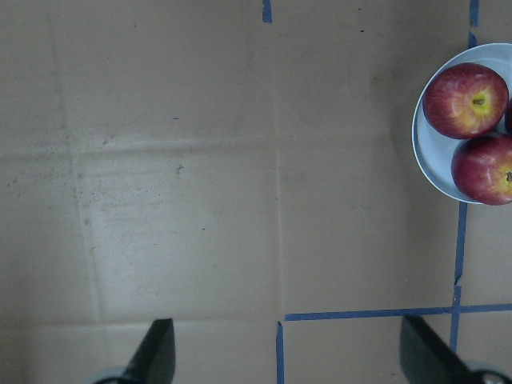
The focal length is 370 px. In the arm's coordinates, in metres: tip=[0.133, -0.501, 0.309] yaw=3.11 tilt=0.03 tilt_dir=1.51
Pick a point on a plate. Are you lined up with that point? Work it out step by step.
Plate: pixel (434, 148)
Spot straight below the gripper: (269, 206)
Offset right in the picture ≈ 0.197 m
Offset up in the picture ≈ 0.067 m
Picture right, in the arm's axes = (cos(yaw), sin(yaw)) = (cos(3.11), sin(3.11)) = (-1.000, 0.032)
Picture up, in the arm's axes = (-sin(yaw), cos(yaw)) = (-0.032, -1.000)
Move = offset right × picture right + offset up × picture up = 0.197 × (-1.000, 0.032) + 0.067 × (-0.032, -1.000) = (-0.199, -0.061) m
Target = tip + move = (0.133, -0.501) + (-0.199, -0.061) = (-0.066, -0.562) m
Length of the move = √((-0.199)² + (-0.061)²) = 0.208 m
Lined up (within 0.02 m)? 0.208 ≥ 0.02, so no
